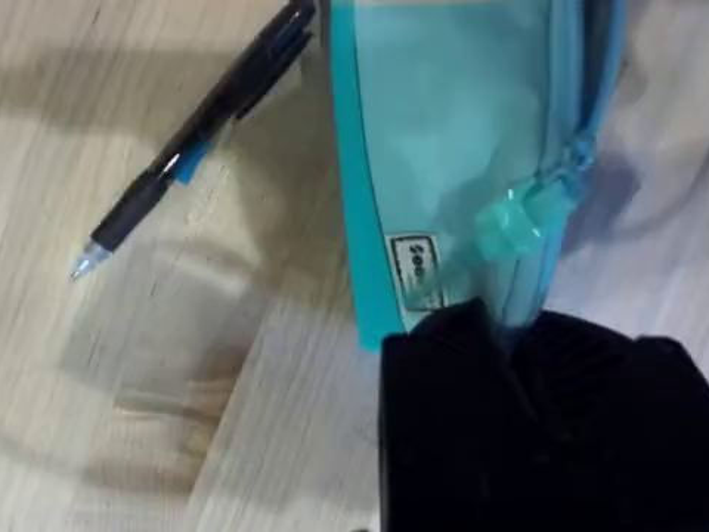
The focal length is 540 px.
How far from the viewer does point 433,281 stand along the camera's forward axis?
0.630 ft

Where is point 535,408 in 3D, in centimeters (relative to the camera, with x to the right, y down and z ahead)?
(4.8, 3.8, 14.2)

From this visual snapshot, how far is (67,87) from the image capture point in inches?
8.19

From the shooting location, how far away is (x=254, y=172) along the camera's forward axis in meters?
0.231

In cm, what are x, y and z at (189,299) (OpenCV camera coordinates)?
(-7.1, 1.4, 23.3)

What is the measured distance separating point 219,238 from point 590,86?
153mm

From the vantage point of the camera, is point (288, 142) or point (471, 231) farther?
point (288, 142)

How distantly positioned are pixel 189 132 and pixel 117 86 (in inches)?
1.24

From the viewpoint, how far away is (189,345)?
0.237 metres

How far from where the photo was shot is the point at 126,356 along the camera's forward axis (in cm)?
23.1

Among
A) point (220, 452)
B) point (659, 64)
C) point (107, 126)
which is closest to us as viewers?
point (107, 126)

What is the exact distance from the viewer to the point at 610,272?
0.288 meters

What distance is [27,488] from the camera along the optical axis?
0.755 ft

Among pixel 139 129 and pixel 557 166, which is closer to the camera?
pixel 557 166

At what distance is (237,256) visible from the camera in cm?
23.6

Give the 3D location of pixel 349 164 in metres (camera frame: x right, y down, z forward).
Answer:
(-0.002, -0.037, 0.197)

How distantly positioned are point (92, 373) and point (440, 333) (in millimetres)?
153

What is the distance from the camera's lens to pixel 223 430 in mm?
248

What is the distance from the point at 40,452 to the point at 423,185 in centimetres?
19.3

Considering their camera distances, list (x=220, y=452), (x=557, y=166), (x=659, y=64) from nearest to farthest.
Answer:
(x=557, y=166), (x=220, y=452), (x=659, y=64)

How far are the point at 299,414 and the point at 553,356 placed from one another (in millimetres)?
136

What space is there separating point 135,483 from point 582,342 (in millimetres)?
199

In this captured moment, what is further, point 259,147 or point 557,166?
point 259,147
